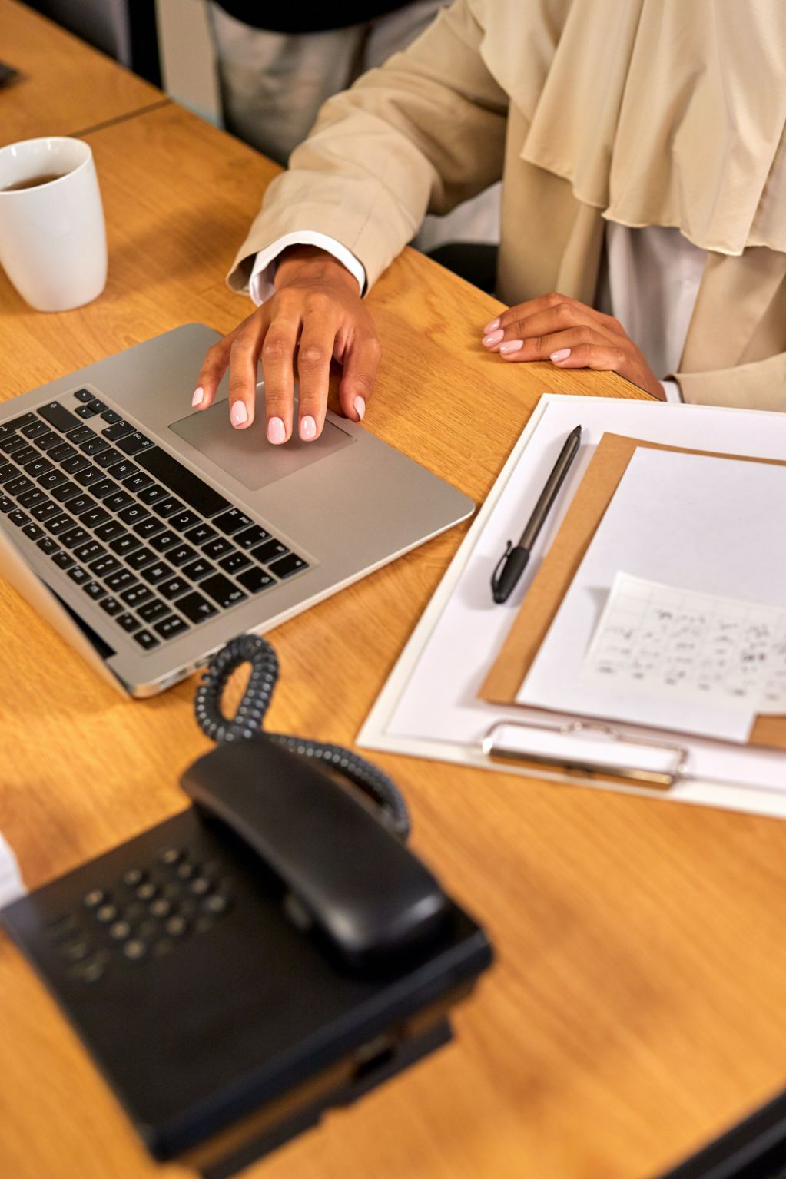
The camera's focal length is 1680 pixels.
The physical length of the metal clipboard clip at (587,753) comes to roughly 11 centimetres.
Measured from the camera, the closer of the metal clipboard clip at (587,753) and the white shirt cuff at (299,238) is the metal clipboard clip.
